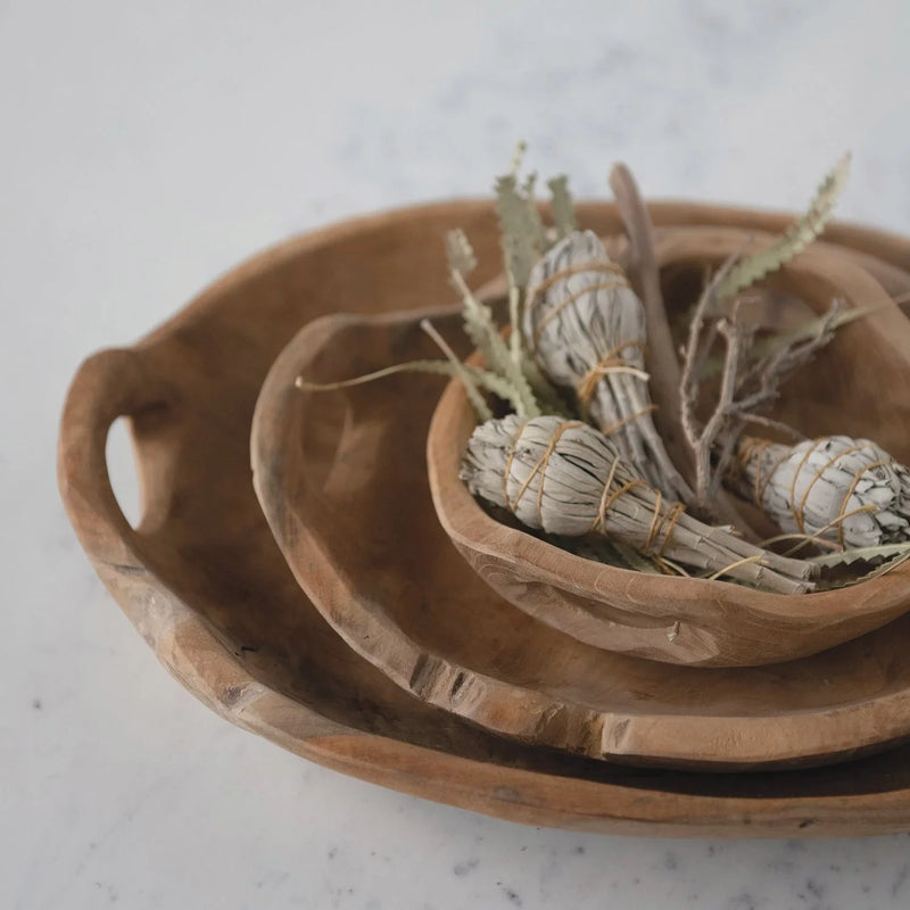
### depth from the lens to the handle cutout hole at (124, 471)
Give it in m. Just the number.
0.707

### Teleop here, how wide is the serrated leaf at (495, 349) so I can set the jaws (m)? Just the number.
0.008

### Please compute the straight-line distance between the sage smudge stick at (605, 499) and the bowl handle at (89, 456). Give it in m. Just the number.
0.162

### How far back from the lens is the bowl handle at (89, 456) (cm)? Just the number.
60.5

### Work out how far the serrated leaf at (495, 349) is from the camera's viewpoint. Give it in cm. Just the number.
61.5

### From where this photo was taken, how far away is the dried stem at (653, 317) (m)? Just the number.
0.634

